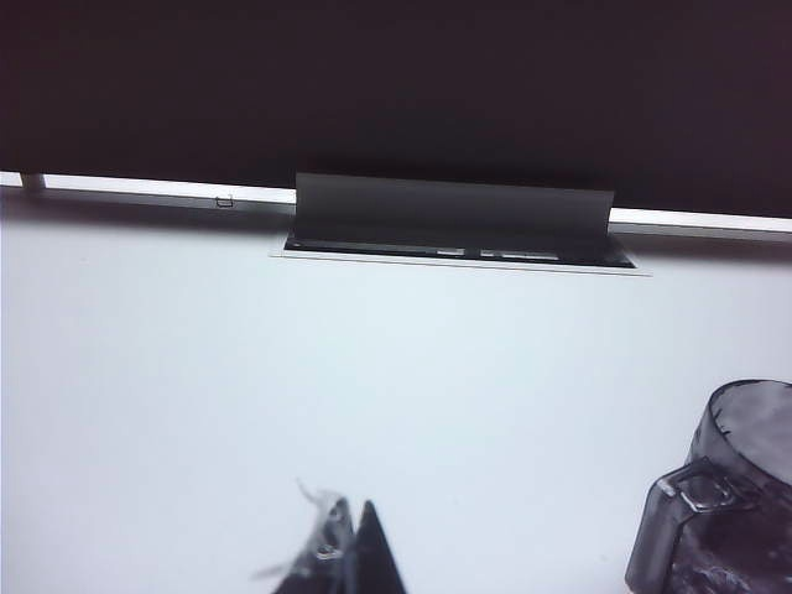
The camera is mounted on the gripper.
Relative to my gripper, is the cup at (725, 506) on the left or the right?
My answer: right.

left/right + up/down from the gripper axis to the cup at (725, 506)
Go 12.7 cm to the right and 9.0 cm down.

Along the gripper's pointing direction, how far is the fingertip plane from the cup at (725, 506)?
I'd say 8.2 cm.

